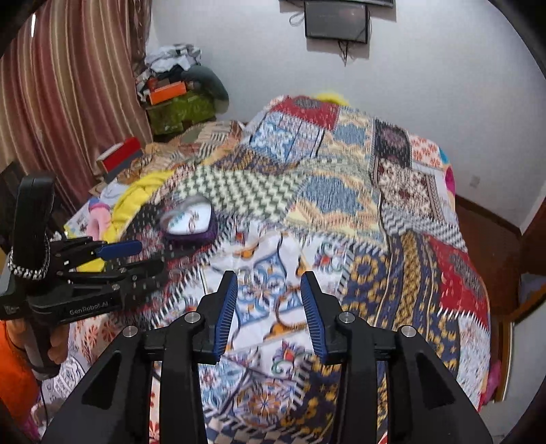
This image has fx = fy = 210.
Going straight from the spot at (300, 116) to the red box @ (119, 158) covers 101.1 cm.
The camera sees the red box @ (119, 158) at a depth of 96.1 cm.
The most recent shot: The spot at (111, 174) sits 93.4 cm from the camera.
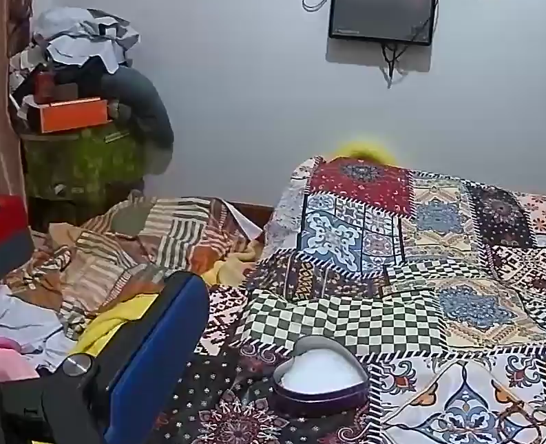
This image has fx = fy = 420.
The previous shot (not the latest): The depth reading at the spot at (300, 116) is 66.0 cm.
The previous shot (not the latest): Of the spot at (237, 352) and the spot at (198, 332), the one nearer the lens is the spot at (198, 332).
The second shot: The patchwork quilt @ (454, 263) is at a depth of 73.5 cm.
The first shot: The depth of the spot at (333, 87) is 116.0 cm.
